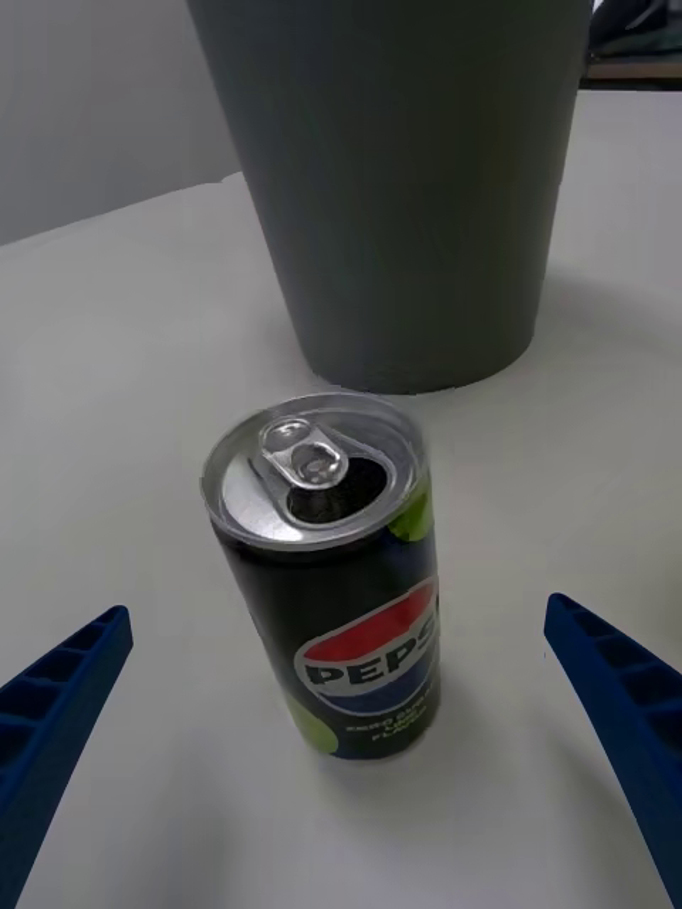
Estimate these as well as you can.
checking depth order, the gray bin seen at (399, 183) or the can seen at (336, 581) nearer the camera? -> Going with the can.
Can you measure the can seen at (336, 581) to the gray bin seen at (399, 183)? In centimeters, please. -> About 19.6 centimeters.
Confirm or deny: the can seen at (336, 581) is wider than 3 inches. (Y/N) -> N
